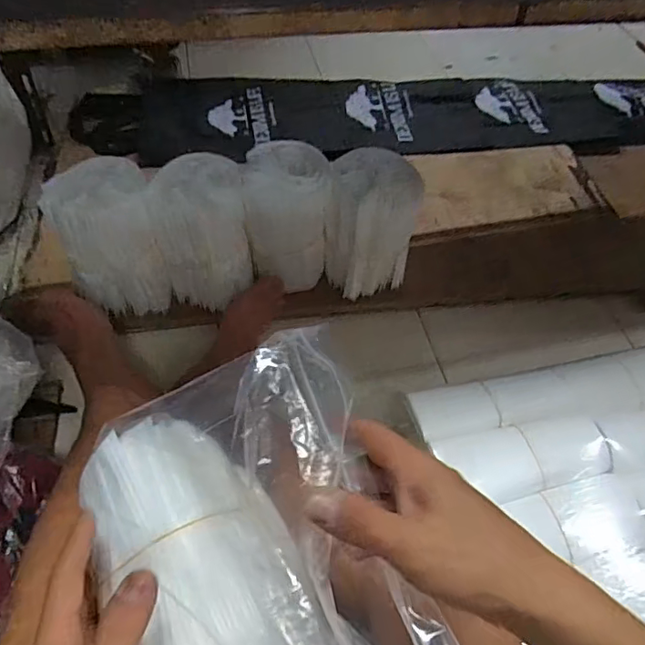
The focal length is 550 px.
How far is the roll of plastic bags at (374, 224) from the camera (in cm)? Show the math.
Endpoints: (367, 147), (353, 301)
True span ~ 21.8 cm
Span in the image = sqrt((367 - 353)**2 + (301 - 147)**2) = 155 px
Depth = focal length * true span / span in the image = 550 * 21.8 / 155 = 77.4 cm
